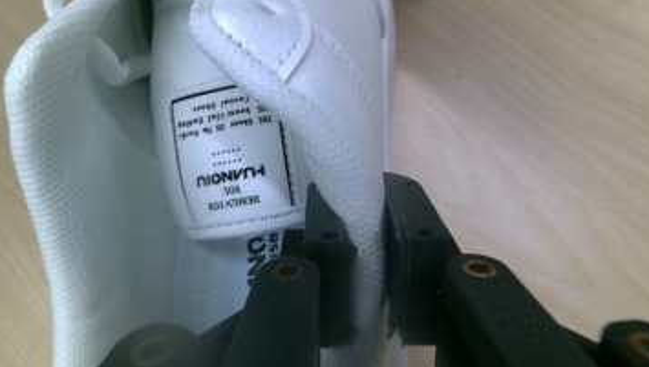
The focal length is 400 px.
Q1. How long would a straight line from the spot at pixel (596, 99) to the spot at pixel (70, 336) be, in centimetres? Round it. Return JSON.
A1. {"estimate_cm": 22}

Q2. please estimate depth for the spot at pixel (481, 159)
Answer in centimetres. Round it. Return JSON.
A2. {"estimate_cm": 19}

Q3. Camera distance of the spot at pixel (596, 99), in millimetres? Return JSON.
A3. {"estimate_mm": 184}

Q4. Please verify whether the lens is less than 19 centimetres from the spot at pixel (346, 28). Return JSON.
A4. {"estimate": true}

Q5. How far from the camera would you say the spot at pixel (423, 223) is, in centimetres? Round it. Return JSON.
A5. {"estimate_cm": 8}

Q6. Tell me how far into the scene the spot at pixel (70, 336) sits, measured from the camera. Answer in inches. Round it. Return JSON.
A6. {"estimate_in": 4}

